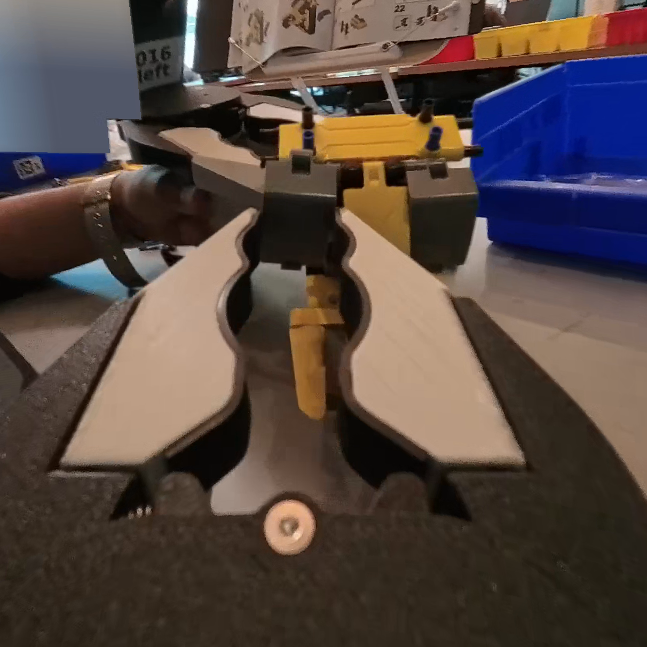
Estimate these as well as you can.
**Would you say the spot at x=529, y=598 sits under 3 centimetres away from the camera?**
no

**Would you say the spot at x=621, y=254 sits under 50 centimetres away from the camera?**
yes

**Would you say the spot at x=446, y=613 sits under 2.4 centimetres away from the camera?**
no

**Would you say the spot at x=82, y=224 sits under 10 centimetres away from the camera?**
no

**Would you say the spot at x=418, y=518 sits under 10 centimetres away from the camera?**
yes

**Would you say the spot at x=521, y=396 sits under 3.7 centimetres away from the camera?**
no

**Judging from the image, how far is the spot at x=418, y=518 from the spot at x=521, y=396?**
about 3.2 centimetres

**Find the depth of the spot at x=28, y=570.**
about 5.6 centimetres

